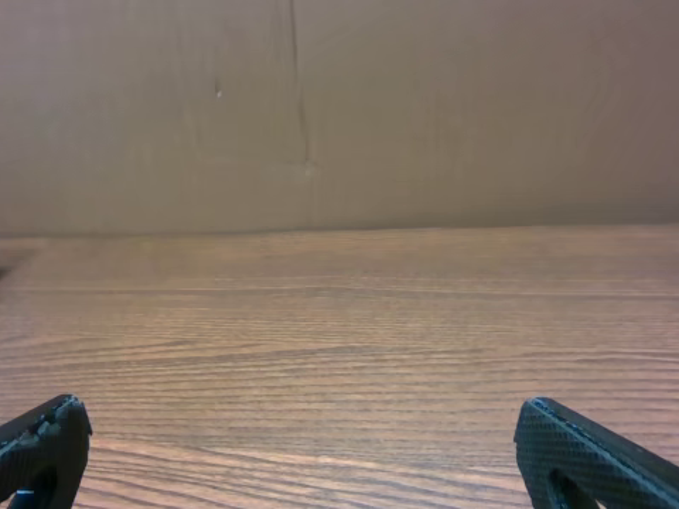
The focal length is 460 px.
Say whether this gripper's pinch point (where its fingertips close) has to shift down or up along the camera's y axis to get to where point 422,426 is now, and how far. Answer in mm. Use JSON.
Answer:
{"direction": "down", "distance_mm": 86}

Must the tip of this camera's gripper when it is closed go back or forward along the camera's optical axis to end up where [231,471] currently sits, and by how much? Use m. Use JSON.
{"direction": "forward", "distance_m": 0.203}

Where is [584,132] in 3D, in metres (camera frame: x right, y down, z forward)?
(0.283, -0.142, 0.553)

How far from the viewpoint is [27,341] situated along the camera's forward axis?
1.459 feet

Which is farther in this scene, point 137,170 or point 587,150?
point 137,170

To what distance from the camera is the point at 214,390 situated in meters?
0.368

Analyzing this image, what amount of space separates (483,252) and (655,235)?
0.202 metres

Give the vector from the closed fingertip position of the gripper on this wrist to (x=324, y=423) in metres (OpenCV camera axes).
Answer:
(-0.003, 0.088, 0.238)

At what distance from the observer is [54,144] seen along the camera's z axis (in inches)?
24.25

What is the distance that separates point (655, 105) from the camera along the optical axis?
0.534 metres

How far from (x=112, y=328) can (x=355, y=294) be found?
0.841ft

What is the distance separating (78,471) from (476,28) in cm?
54.4

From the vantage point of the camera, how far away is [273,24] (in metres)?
0.512

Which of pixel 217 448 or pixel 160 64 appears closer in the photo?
pixel 217 448

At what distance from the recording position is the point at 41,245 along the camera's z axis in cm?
67.6

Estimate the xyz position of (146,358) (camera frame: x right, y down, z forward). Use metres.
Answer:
(-0.179, 0.096, 0.411)

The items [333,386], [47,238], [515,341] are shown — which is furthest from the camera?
[47,238]

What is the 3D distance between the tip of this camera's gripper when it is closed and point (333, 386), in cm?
28.2

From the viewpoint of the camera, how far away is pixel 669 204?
23.08 inches

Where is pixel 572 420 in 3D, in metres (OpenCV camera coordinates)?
(0.040, 0.029, 0.082)

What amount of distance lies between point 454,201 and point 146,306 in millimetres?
402

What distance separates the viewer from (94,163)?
62.5 centimetres

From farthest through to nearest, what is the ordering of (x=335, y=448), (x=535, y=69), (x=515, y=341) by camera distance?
(x=535, y=69)
(x=515, y=341)
(x=335, y=448)

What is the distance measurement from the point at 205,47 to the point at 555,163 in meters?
0.441

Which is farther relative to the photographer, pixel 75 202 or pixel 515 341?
pixel 75 202

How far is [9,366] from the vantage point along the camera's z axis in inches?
16.06

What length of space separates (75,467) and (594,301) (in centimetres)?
46.6
